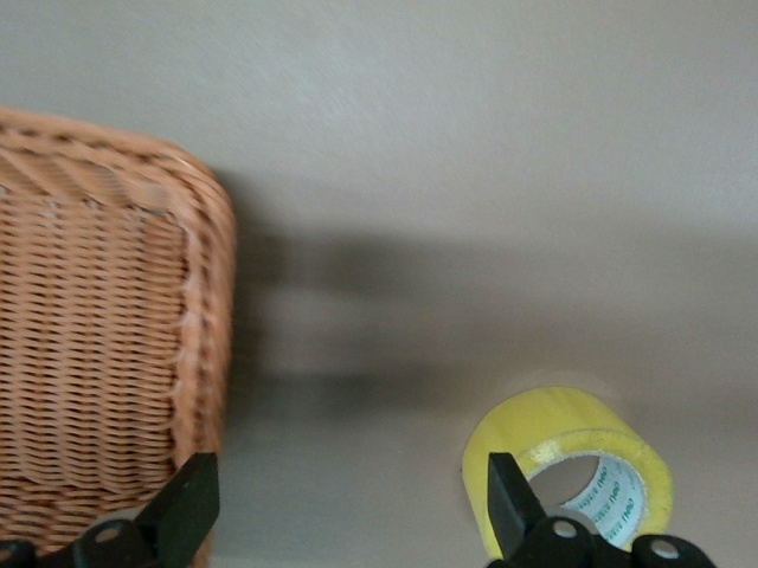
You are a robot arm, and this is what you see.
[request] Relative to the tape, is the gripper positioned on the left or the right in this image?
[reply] left
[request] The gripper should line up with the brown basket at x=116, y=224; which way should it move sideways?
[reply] left
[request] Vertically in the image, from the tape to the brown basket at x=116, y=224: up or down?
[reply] up
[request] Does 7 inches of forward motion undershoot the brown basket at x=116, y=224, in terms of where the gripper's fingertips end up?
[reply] no
